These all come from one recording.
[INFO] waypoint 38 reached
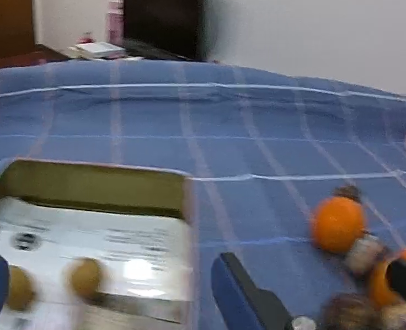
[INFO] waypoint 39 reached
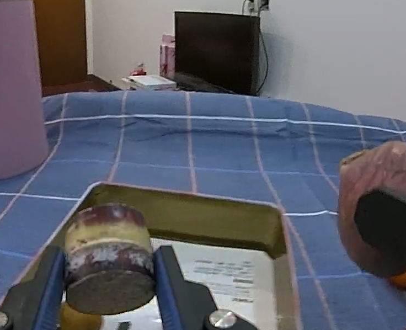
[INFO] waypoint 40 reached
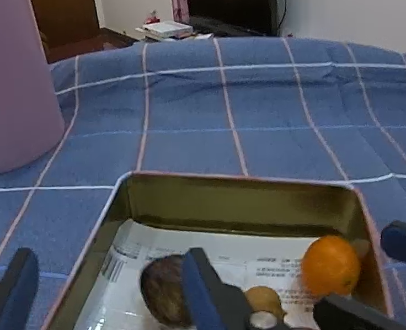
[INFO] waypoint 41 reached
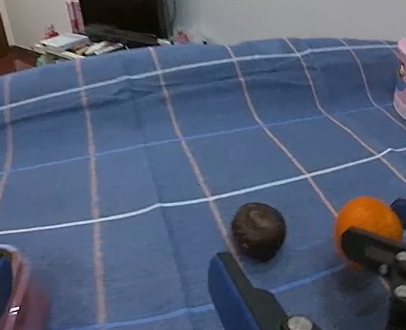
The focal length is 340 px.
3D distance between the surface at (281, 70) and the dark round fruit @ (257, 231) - 9.7 inches
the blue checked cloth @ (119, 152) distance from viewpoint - 12.4 inches
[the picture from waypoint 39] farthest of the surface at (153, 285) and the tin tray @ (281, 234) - the tin tray @ (281, 234)
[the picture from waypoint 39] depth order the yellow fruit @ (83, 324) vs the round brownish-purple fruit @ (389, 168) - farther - the yellow fruit
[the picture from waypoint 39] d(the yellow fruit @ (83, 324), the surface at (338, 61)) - 59.8 inches
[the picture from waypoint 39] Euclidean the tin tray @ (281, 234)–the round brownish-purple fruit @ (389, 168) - 5.4 inches
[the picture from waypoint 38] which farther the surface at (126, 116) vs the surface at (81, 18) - the surface at (81, 18)
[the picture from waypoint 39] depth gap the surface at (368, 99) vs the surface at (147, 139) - 34.2 inches
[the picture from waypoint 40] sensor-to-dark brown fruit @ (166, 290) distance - 6.0 inches
